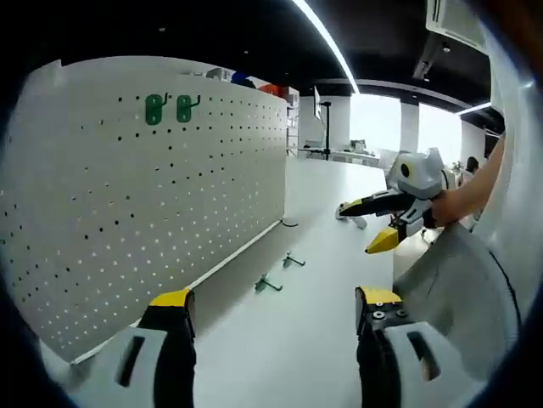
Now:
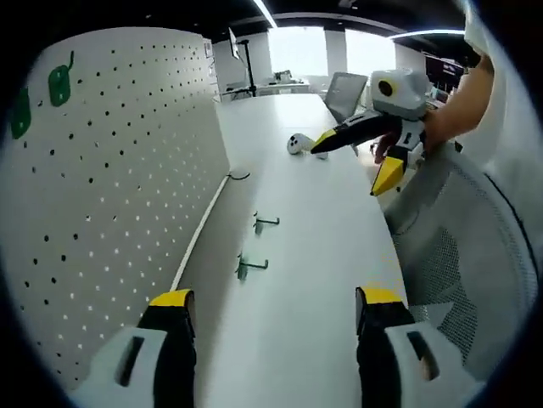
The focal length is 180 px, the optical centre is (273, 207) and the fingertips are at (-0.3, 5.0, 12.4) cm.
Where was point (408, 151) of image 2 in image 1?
[407, 224]
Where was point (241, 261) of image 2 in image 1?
[263, 279]
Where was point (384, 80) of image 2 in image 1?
[404, 163]
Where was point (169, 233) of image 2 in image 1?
[211, 245]
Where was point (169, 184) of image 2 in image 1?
[226, 211]
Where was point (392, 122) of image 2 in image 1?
[407, 200]
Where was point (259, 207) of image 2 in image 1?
[293, 249]
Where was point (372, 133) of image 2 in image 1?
[392, 207]
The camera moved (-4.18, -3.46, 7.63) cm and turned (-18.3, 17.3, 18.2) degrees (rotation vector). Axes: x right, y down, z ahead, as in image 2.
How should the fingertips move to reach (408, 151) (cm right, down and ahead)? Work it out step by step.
Match in image 1: (407, 224)
Lens distortion: too large to triangulate
Depth ≈ 14.4 cm
Right of the camera ≈ 14.3 cm
Down from the camera ≈ -5.9 cm
From the fingertips = (right, down, depth) - fingertips = (14.3, -5.9, 14.4) - (-0.3, 5.0, 12.4) = (14.6, -10.9, 2.0) cm
Between the fingers? no
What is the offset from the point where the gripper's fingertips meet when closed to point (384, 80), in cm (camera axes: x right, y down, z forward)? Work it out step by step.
Match in image 1: (404, 163)
Lens distortion: too large to triangulate
Depth ≈ 15.1 cm
Right of the camera ≈ 14.0 cm
Down from the camera ≈ -16.1 cm
From the fingertips = (right, down, depth) - fingertips = (14.0, -16.1, 15.1) - (-0.3, 5.0, 12.4) = (14.3, -21.1, 2.7) cm
Between the fingers? no
